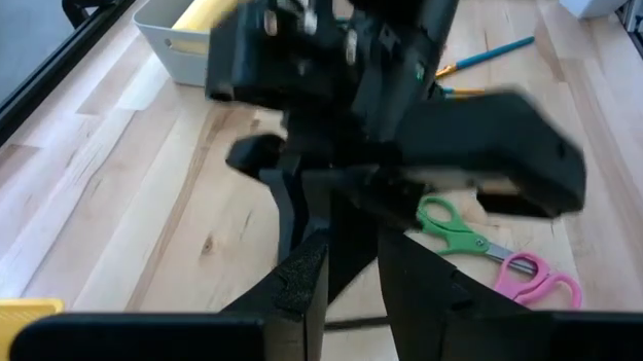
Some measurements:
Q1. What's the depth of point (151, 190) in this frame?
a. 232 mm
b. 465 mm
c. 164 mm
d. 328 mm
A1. d

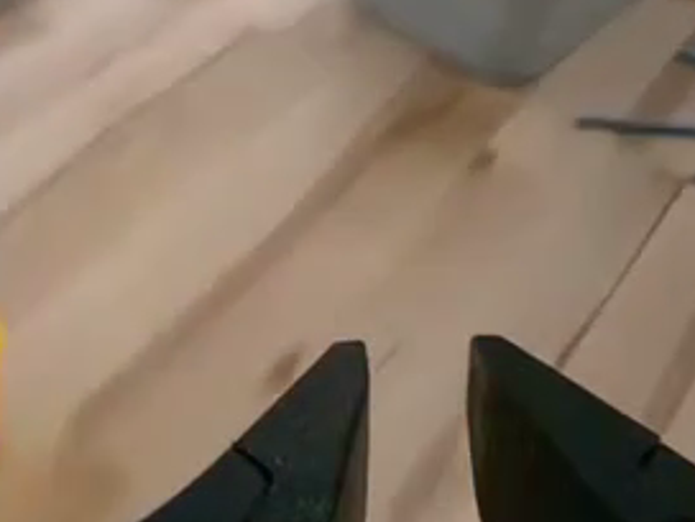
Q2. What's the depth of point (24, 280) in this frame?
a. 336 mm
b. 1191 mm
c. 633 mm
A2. a

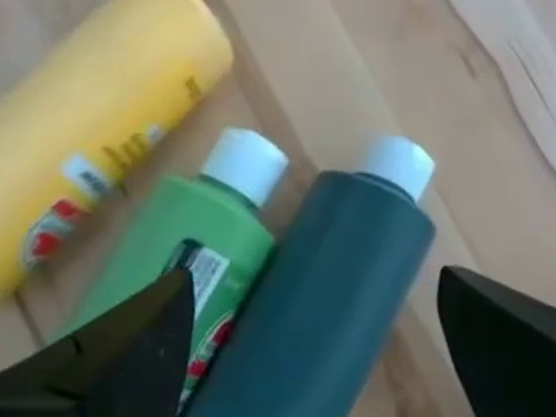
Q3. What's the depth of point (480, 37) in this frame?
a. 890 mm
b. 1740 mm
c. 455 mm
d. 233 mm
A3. d

